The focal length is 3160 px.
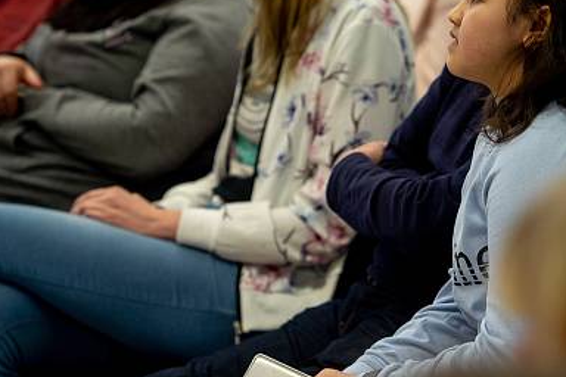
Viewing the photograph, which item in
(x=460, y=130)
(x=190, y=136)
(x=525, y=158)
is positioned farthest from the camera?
(x=190, y=136)

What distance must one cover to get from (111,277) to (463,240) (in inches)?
53.4

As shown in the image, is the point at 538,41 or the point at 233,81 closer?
the point at 538,41

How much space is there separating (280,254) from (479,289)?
1175 mm

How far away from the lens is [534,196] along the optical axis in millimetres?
3981

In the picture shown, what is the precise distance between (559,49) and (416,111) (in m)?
0.82

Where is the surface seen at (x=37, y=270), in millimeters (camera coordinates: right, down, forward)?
(-427, 142, 5531)

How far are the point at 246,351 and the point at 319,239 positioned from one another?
0.32 meters

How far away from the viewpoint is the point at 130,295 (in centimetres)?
551

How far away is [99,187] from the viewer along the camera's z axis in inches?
247

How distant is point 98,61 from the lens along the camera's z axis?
6.43 meters

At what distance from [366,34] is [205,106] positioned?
738mm

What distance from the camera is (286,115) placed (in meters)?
5.54

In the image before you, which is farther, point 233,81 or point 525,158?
point 233,81

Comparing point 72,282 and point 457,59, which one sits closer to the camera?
point 457,59

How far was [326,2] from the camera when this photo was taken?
563cm

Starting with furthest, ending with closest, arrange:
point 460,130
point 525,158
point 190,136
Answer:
point 190,136, point 460,130, point 525,158

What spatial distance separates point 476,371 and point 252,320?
3.38 m

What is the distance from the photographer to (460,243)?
429 cm

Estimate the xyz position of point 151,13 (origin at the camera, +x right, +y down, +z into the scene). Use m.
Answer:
(-0.26, -0.35, 6.31)

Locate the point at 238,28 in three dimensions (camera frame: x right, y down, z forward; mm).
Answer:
(-88, -313, 6200)

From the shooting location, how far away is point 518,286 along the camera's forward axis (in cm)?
231

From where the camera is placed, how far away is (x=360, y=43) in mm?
5424
